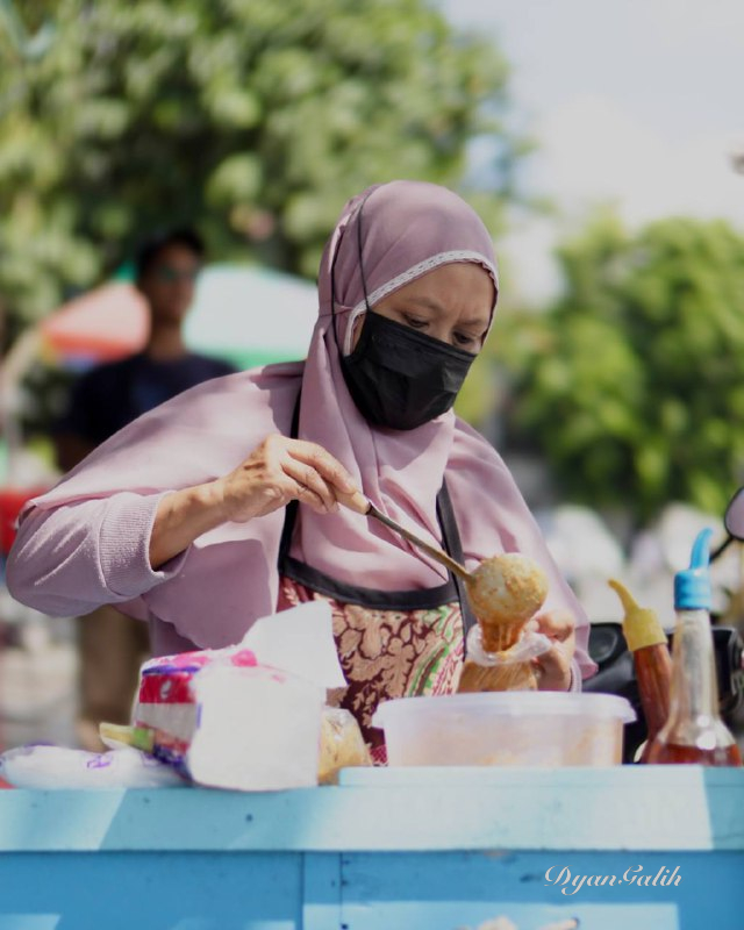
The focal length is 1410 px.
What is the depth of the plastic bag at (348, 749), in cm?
160.9
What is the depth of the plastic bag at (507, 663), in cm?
176.0
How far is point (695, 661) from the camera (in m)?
1.550
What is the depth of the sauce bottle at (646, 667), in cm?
182.4
